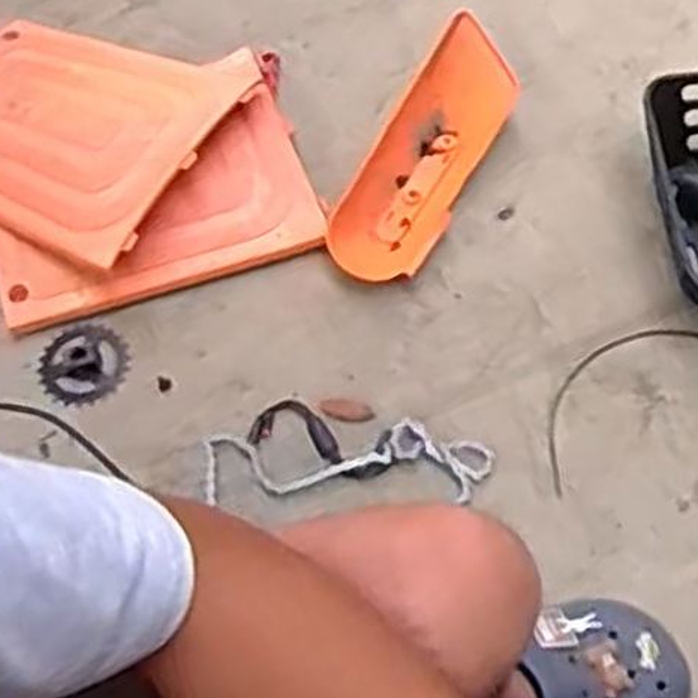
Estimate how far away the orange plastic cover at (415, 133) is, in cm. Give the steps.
Edge pixels: (492, 41), (351, 278)
Real size ≈ 30.2 cm
Apparent size = √((492 − 351)² + (278 − 41)²) = 276 px
Focal length ≈ 1020 px
Depth = focal length × real size ÷ apparent size = 1020 × 30.2 ÷ 276 = 111.6 cm
